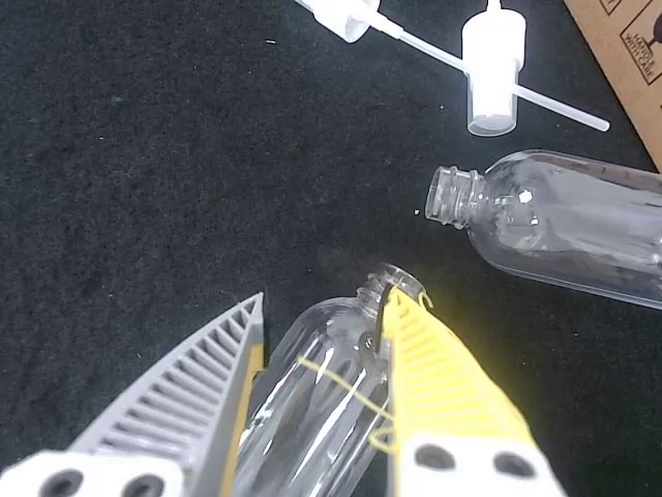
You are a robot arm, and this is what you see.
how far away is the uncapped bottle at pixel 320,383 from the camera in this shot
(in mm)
150mm

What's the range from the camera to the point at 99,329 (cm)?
17.1cm

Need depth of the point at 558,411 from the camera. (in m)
0.162m

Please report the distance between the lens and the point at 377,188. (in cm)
18.3cm

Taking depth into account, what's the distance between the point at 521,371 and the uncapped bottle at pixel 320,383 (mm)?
73mm

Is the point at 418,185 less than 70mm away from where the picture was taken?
No

